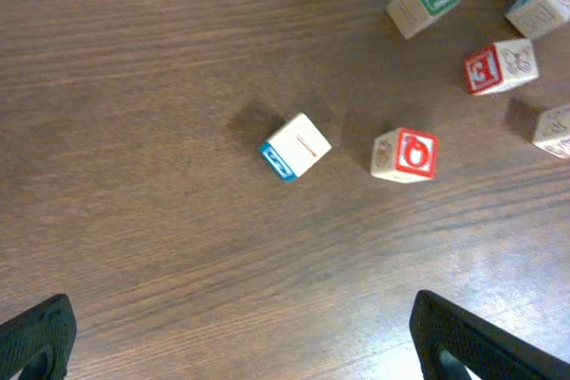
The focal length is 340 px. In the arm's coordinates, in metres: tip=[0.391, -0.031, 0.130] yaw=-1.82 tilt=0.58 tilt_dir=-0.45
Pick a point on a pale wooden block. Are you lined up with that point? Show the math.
Pale wooden block: at (557, 136)
Where the gripper would land: (217, 261)
Gap right in the image ≈ 0.259 m
Gap up in the image ≈ 0.095 m
Image right, in the arm's axes = (cos(yaw), sin(yaw)) = (cos(-1.82), sin(-1.82)) = (-0.247, -0.969)
Image up, in the arm's axes = (-sin(yaw), cos(yaw)) = (0.969, -0.247)
Move = gap right × image right + gap up × image up = 0.259 × (-0.247, -0.969) + 0.095 × (0.969, -0.247) = (0.028, -0.274) m
Target = tip + move = (0.391, -0.031) + (0.028, -0.274) = (0.419, -0.305) m
Length of the move = √(0.028² + (-0.274)²) = 0.275 m
Lined up (within 0.02 m)? 0.275 ≥ 0.02, so no
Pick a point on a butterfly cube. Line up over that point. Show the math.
Butterfly cube: at (501, 68)
Where the gripper would land: (217, 261)
Gap right in the image ≈ 0.200 m
Gap up in the image ≈ 0.139 m
Image right, in the arm's axes = (cos(yaw), sin(yaw)) = (cos(-1.82), sin(-1.82)) = (-0.247, -0.969)
Image up, in the arm's axes = (-sin(yaw), cos(yaw)) = (0.969, -0.247)
Move = gap right × image right + gap up × image up = 0.200 × (-0.247, -0.969) + 0.139 × (0.969, -0.247) = (0.085, -0.228) m
Target = tip + move = (0.391, -0.031) + (0.085, -0.228) = (0.476, -0.259) m
Length of the move = √(0.085² + (-0.228)²) = 0.243 m
Lined up already (within 0.02 m)? 0.243 ≥ 0.02, so no
